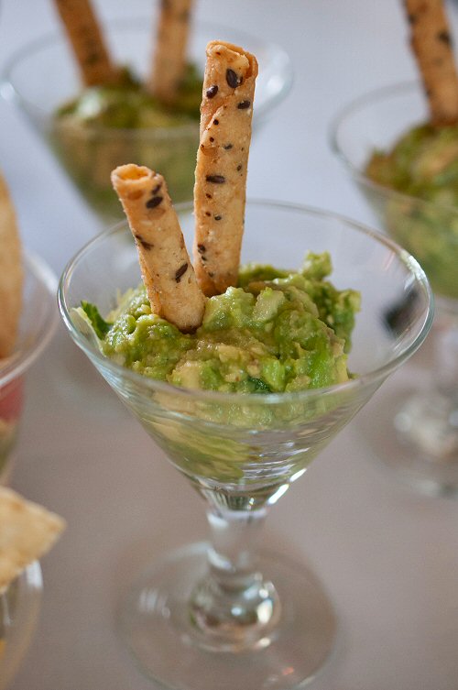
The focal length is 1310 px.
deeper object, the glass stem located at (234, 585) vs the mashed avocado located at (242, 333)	glass stem
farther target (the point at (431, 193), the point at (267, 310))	point at (431, 193)
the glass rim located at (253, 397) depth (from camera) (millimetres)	264
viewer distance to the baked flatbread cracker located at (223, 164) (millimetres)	280
